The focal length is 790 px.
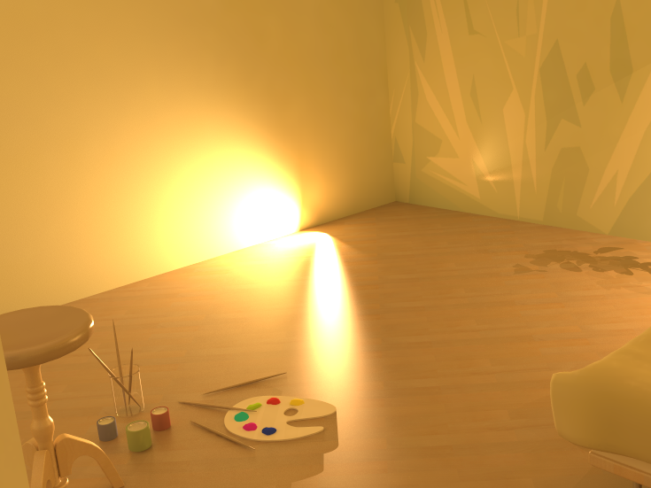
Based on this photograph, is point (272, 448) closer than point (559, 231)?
Yes

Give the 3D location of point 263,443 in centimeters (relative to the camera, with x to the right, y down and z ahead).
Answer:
(-19, 63, 252)

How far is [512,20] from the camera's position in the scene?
441cm

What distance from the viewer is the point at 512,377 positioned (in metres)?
2.79

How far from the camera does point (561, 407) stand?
191 cm

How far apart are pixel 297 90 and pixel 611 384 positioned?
329 centimetres

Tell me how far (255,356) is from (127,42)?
1814mm

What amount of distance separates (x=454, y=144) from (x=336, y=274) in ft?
4.67

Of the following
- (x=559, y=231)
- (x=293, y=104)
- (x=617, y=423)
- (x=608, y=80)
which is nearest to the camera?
(x=617, y=423)

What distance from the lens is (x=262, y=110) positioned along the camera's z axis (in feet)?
15.0

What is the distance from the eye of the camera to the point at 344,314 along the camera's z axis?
3.51 meters

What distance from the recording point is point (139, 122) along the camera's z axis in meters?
4.08

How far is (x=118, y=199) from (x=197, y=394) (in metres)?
1.53

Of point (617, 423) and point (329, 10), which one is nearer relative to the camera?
point (617, 423)

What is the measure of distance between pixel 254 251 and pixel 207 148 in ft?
2.15

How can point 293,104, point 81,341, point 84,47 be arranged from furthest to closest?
point 293,104, point 84,47, point 81,341

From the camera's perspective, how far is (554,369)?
282 cm

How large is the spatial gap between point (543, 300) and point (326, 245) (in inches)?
58.4

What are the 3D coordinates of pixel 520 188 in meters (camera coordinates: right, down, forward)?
(1.17, -0.33, 4.67)

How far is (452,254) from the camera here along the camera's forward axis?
4207mm

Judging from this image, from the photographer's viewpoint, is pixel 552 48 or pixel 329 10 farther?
pixel 329 10

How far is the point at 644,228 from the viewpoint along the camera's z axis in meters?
4.13

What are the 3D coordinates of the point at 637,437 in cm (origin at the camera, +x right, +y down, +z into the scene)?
(70, 43, 176)
